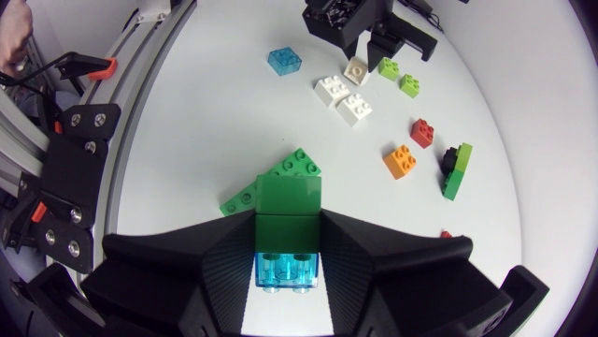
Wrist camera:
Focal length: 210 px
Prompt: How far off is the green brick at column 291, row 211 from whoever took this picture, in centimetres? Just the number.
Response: 9.8

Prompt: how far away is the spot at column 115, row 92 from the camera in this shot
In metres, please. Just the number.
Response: 0.159

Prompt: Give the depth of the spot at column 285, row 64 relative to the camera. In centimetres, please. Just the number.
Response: 24.8

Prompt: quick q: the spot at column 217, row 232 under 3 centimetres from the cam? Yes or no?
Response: No

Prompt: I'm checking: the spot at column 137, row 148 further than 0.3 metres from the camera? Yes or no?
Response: No

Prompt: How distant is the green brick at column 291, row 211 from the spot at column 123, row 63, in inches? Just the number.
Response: 9.8

